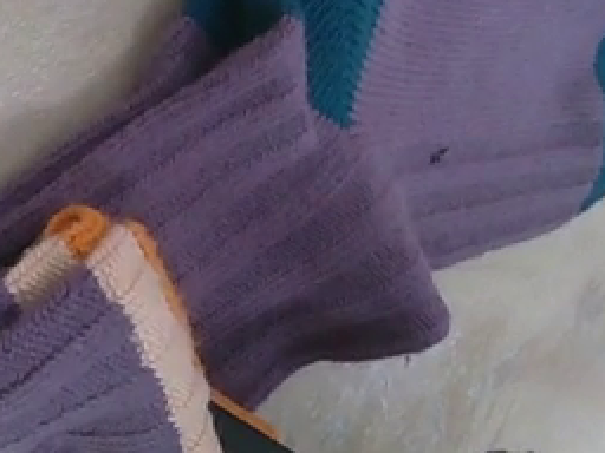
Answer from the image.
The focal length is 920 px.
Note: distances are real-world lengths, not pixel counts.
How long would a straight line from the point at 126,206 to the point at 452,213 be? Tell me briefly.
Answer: Best guess: 4.4 inches.
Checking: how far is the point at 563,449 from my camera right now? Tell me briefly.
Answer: Looks like 15.0 inches.
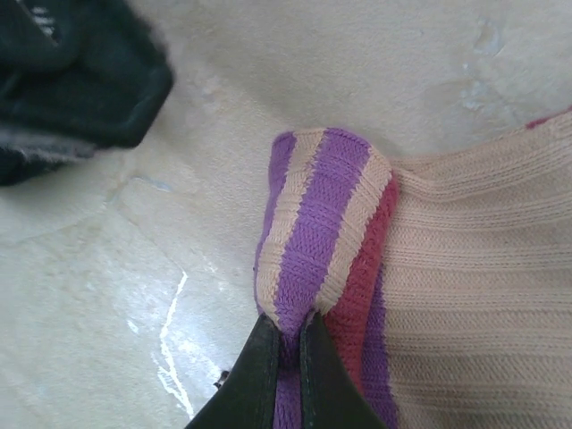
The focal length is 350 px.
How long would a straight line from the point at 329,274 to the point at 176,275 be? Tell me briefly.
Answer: Best guess: 2.6 inches.
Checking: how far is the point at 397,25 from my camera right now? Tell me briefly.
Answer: Looks like 5.2 inches.
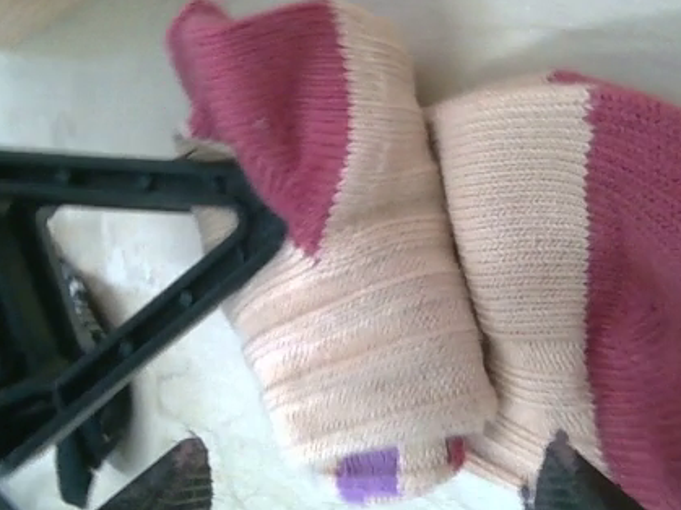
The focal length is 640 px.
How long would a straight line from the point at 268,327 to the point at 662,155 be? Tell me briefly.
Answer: Best guess: 3.1 inches.
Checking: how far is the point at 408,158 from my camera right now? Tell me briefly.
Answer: Looks like 4.8 inches.
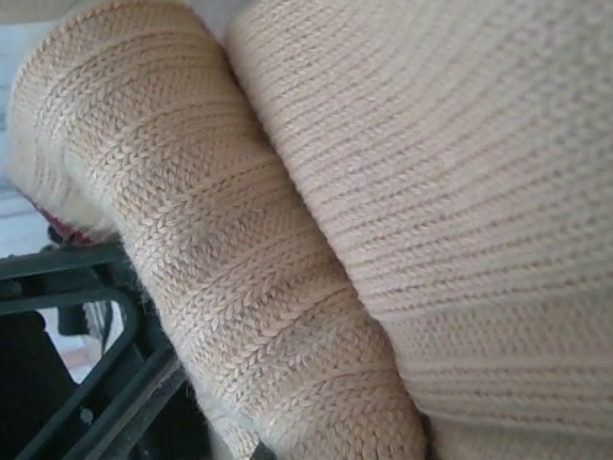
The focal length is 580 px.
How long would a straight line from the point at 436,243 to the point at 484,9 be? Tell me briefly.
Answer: Best guess: 1.1 inches.
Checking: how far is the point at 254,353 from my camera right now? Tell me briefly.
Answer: Looks like 3.0 inches.
